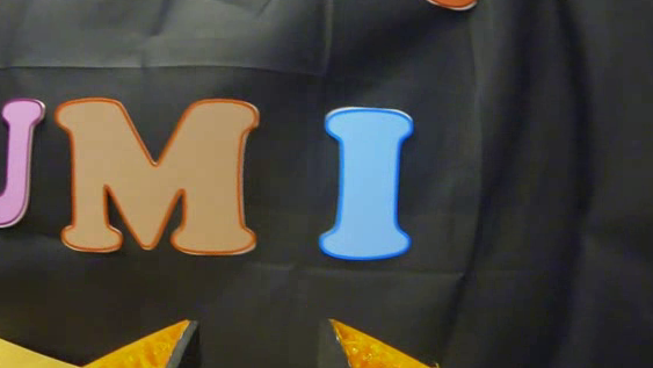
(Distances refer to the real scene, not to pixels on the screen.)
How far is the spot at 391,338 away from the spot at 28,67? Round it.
That's roughly 83 centimetres.
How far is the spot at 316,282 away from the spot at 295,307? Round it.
That's roughly 5 centimetres.
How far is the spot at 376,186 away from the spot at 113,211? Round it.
That's roughly 40 centimetres.
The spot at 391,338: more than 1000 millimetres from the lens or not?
no
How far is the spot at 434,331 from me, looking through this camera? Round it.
It's about 58 centimetres away.
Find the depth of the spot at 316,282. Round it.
About 55 centimetres from the camera.
